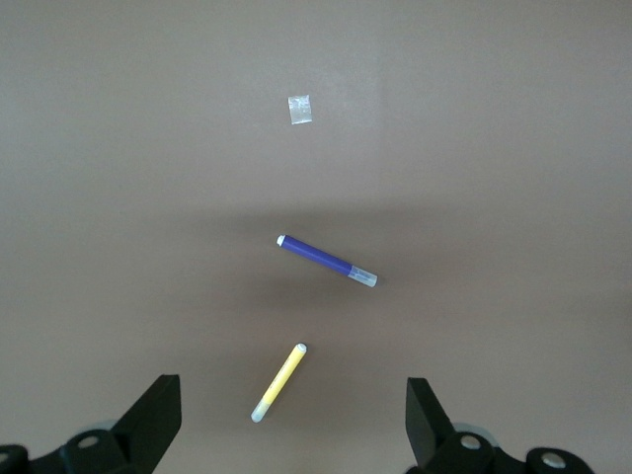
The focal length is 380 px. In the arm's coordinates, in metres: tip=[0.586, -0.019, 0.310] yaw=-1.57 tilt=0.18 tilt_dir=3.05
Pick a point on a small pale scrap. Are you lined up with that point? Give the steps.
Small pale scrap: at (301, 110)
Spot straight below the gripper: (314, 224)
Offset right in the image ≈ -0.012 m
Offset up in the image ≈ 0.134 m
Image right, in the arm's axes = (cos(yaw), sin(yaw)) = (cos(-1.57), sin(-1.57)) = (0.001, -1.000)
Image up, in the arm's axes = (-sin(yaw), cos(yaw)) = (1.000, 0.001)
Move = offset right × image right + offset up × image up = -0.012 × (0.001, -1.000) + 0.134 × (1.000, 0.001) = (0.134, 0.012) m
Goal = tip + move = (0.586, -0.019) + (0.134, 0.012) = (0.720, -0.007) m
Length of the move = √(0.134² + 0.012²) = 0.135 m
Lined up (within 0.02 m)? 0.135 ≥ 0.02, so no
